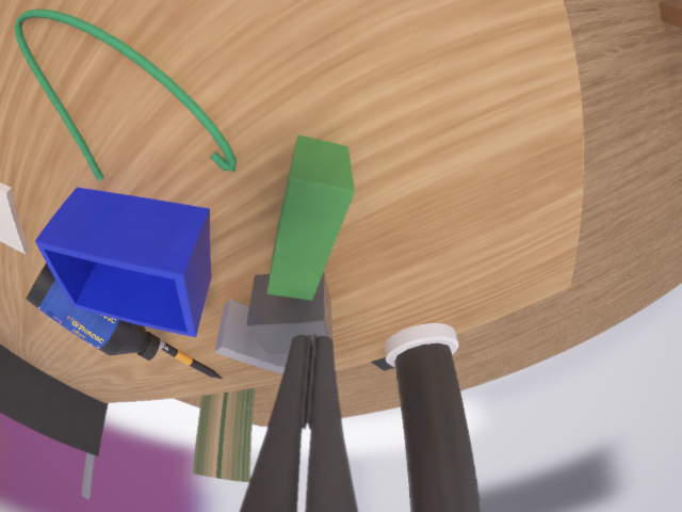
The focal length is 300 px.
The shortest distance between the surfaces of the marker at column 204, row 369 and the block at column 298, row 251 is 24.2 cm.
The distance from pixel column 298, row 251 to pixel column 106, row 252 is 11.7 cm.
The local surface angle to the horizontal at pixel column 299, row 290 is 0 degrees.
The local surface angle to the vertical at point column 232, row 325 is 0 degrees.
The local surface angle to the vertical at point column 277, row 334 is 90 degrees.
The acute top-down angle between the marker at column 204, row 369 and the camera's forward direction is 21 degrees.
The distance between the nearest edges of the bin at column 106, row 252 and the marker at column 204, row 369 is 14.7 cm.
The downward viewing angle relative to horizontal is 43 degrees.
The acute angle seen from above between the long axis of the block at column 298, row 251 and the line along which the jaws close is 74 degrees.
